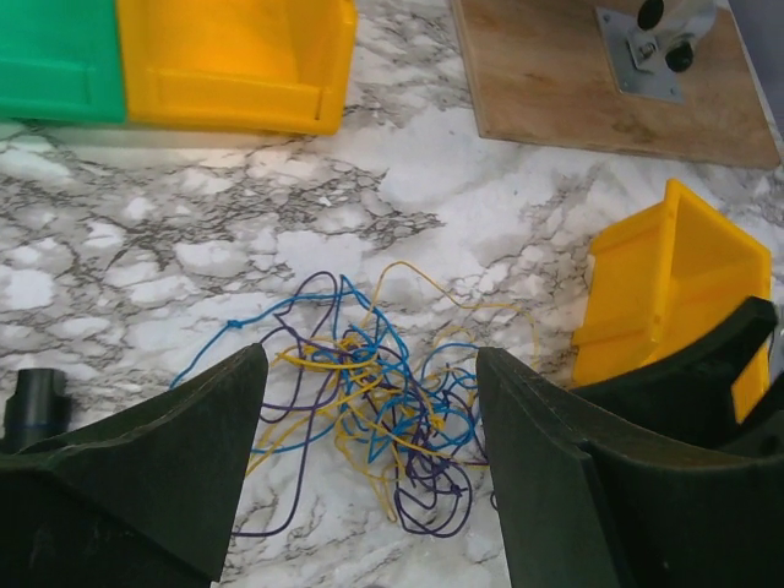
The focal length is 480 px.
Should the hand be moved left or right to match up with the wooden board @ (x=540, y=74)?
Right.

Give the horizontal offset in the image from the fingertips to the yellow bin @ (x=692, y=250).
Right: 261 millimetres.

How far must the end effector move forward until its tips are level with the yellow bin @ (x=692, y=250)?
212 millimetres.

